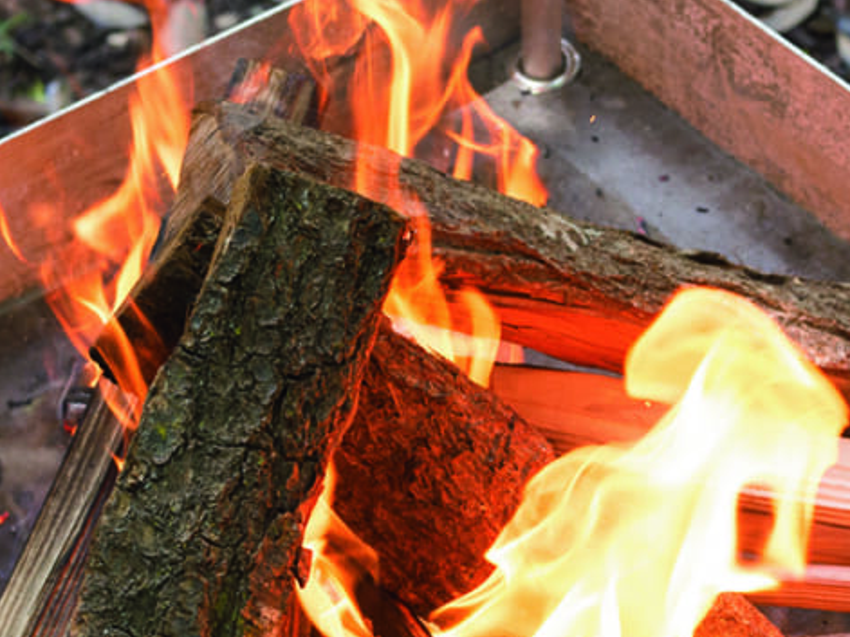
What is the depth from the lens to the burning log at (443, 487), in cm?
200.8
